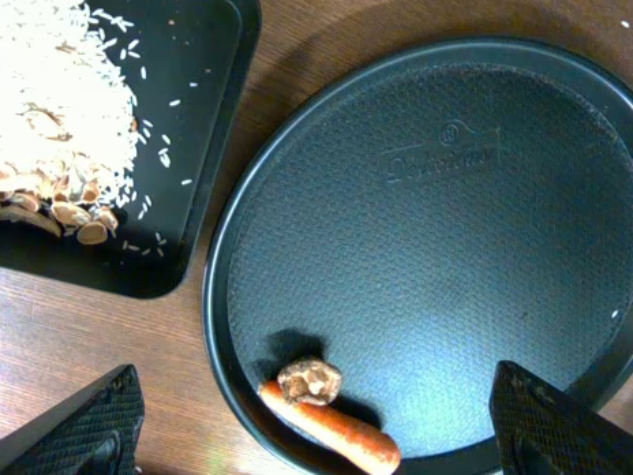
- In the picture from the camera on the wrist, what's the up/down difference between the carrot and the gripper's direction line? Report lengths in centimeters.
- 21.6 cm down
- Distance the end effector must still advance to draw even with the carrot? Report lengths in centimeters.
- 16.2 cm
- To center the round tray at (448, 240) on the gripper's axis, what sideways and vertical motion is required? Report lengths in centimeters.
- 9.4 cm to the right; 7.7 cm down
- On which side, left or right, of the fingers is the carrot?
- right
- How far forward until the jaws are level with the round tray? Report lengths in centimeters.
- 21.7 cm
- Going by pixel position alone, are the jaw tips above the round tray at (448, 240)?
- no
